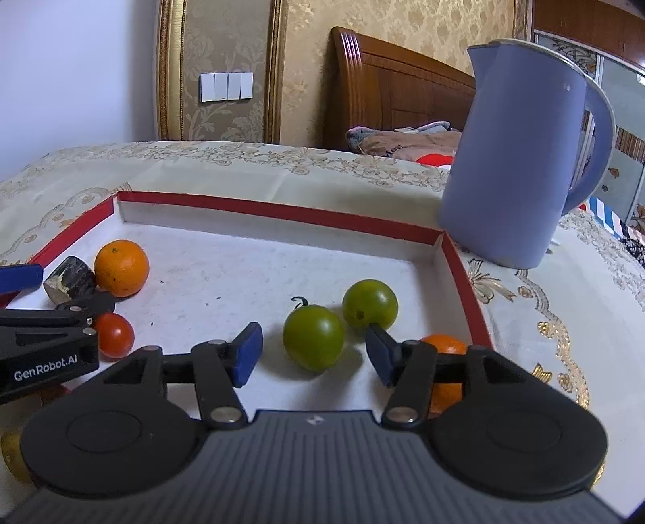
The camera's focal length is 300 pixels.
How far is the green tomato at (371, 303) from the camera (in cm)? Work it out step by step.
Actual size ≈ 3.3 cm
Edge pixels: (342, 305), (397, 303)
Size in pixels = sqrt((397 - 342)^2 + (305 - 303)^2) = 55 px
Distance from the camera = focal length * actual size / size in pixels = 300 * 3.3 / 55 = 18.0 cm
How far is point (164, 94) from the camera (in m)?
0.683
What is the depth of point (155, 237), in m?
0.249
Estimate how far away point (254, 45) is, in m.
0.763
